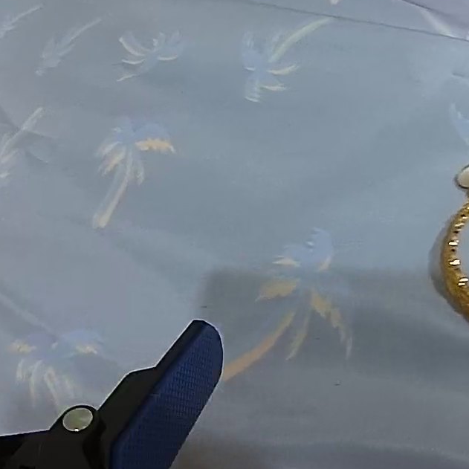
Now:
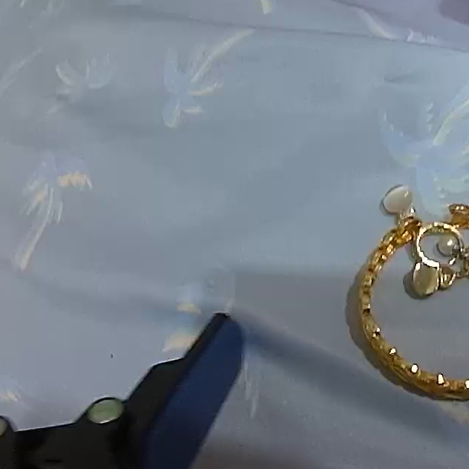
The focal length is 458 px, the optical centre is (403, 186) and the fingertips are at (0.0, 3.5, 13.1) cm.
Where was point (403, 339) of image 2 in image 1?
out of view
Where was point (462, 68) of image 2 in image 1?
out of view
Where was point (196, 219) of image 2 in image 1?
[287, 186]
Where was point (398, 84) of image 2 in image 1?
[464, 78]
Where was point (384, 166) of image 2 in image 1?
[456, 148]
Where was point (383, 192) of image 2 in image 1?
[458, 170]
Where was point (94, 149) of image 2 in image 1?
[173, 118]
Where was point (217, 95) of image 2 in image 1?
[297, 75]
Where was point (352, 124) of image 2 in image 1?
[424, 111]
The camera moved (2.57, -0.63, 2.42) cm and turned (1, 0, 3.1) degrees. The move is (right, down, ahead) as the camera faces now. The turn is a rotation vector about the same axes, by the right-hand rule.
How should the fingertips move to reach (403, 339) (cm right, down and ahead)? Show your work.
In image 1: out of view, so can't triangulate
Estimated depth ≈ 11.7 cm
Right of the camera ≈ 0.0 cm
Down from the camera ≈ 4.1 cm
Offset = (right, down, depth) - fingertips = (0.0, 4.1, 11.7) - (0.0, 3.5, 13.1) = (0.0, 0.6, -1.4) cm
Between the fingers? yes
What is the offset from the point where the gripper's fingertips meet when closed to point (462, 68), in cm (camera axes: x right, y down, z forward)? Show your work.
In image 1: out of view, so can't triangulate
Estimated depth ≈ 17.1 cm
Right of the camera ≈ 2.3 cm
Down from the camera ≈ -4.6 cm
Offset = (right, down, depth) - fingertips = (2.3, -4.6, 17.1) - (0.0, 3.5, 13.1) = (2.3, -8.1, 4.0) cm
Between the fingers? no
